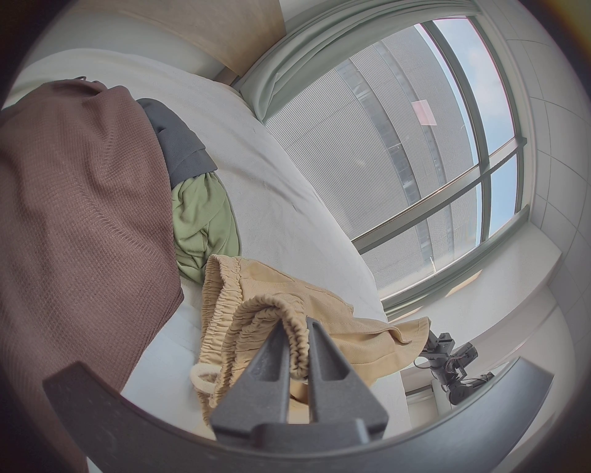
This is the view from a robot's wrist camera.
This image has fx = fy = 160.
- Camera distance of the spot at (387,279)? Roughly is fine. Use a full sentence.
- The spot at (387,279) lies at roughly 170cm from the camera.
- Would the spot at (186,158) be more than 8.8cm from the camera in this shot? Answer yes or no.
- yes
- What distance separates the spot at (177,291) from the camera? Roughly is fine. Use a full sentence.
- Seen from the camera, the spot at (177,291) lies at a depth of 12cm.
- Could you estimate how far the spot at (275,220) is from the camera? Roughly is fine. Use a full sentence.
- The estimated depth of the spot at (275,220) from the camera is 35cm.
- Could you check if the spot at (398,310) is closer to the camera than 90cm? Answer yes or no.
- no
- Tell me the distance from the viewpoint to the spot at (433,247). Roughly is fine. Use a full sentence.
- From the lens, the spot at (433,247) is about 145cm away.
- Distance of the spot at (278,251) from the lens? Roughly is fine. Use a full sentence.
- In camera coordinates, the spot at (278,251) has a depth of 30cm.
